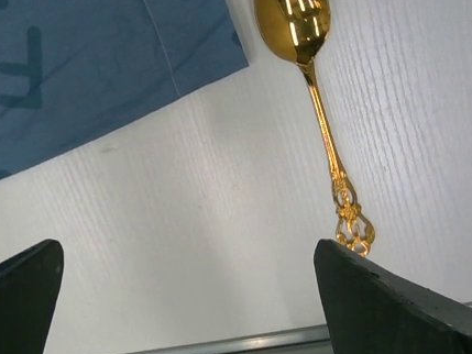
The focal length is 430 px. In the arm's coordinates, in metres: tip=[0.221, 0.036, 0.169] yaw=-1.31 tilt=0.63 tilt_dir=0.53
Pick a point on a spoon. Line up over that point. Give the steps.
Spoon: pixel (292, 7)
Going straight down, the gripper lands at: (233, 156)
Offset right in the picture ≈ 0.033 m
Offset up in the picture ≈ 0.093 m
Picture right, in the arm's axes = (cos(yaw), sin(yaw)) = (cos(-1.31), sin(-1.31)) = (0.258, -0.966)
Picture up, in the arm's axes = (-sin(yaw), cos(yaw)) = (0.966, 0.258)
Move = offset right × picture right + offset up × picture up = 0.033 × (0.258, -0.966) + 0.093 × (0.966, 0.258) = (0.098, -0.008) m
Goal = tip + move = (0.221, 0.036) + (0.098, -0.008) = (0.319, 0.028) m
Length of the move = √(0.098² + (-0.008)²) = 0.098 m
Lined up before the move (within 0.02 m)? 0.098 ≥ 0.02, so no
